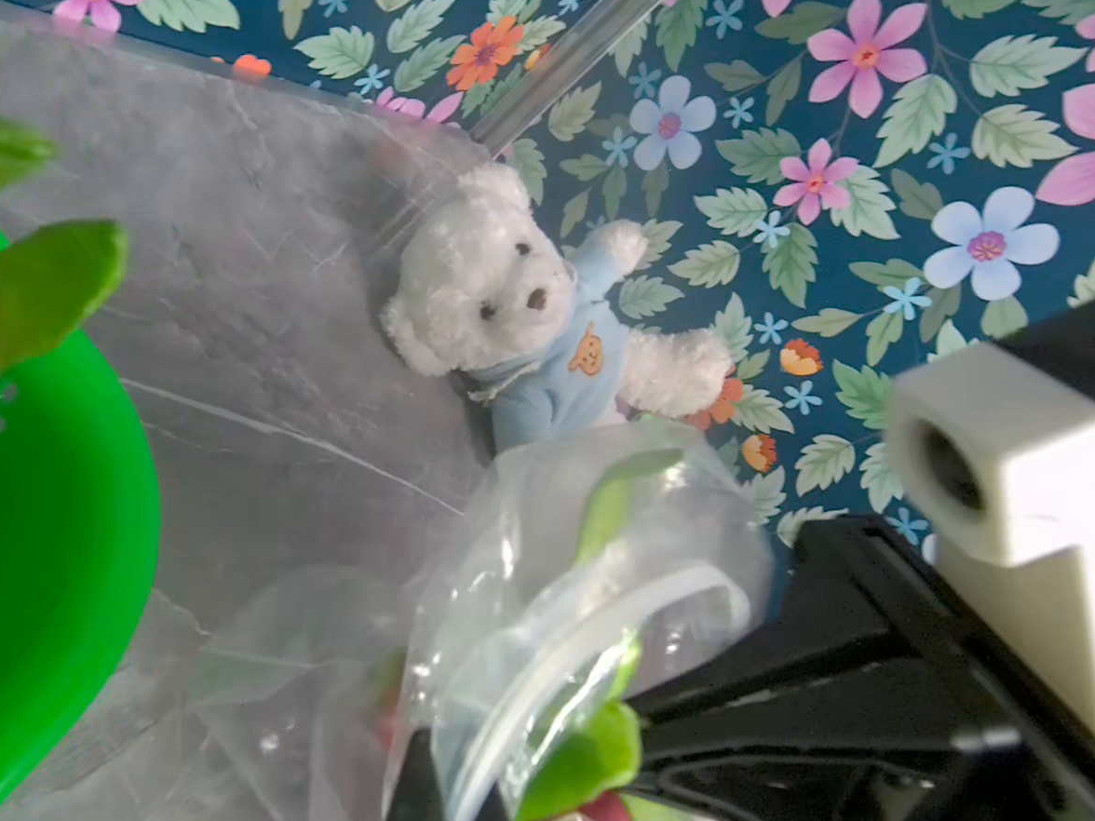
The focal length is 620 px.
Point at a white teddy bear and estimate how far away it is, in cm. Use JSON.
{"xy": [501, 313], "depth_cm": 42.1}
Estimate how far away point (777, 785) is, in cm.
16.2
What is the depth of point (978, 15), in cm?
52.0
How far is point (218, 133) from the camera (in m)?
0.406
